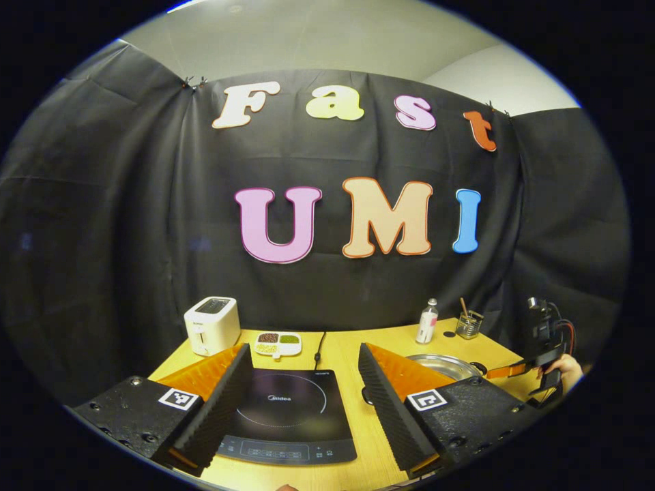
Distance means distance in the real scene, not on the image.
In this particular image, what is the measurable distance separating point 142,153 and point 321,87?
2.544 ft

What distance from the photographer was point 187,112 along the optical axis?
667mm

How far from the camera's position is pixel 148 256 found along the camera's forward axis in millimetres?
626

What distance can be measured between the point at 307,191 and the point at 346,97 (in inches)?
19.84

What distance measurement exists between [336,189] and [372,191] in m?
0.124

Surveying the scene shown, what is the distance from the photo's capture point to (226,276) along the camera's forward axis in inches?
28.93

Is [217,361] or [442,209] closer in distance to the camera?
[217,361]

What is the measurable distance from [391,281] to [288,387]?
529mm

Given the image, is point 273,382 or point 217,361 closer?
point 217,361

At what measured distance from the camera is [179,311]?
0.690 metres

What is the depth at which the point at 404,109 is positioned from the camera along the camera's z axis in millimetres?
701

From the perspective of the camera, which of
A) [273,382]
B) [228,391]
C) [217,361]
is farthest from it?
[273,382]

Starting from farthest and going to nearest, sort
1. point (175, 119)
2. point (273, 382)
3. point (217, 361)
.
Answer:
point (175, 119)
point (273, 382)
point (217, 361)

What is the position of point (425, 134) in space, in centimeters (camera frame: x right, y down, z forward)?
(41.0, -50.7, 71.6)

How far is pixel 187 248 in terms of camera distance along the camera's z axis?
0.700 m

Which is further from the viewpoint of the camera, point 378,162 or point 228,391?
point 378,162

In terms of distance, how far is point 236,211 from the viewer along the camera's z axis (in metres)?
0.720

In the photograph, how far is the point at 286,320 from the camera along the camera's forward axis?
756mm

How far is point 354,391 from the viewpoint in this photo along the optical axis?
0.426 meters

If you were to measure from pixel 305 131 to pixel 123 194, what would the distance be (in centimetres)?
70.8

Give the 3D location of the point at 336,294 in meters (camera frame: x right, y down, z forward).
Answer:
(0.032, 0.196, 0.757)

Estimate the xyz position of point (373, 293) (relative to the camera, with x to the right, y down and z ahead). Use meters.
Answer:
(0.169, 0.196, 0.762)

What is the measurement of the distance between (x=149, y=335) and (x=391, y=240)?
40.82 inches
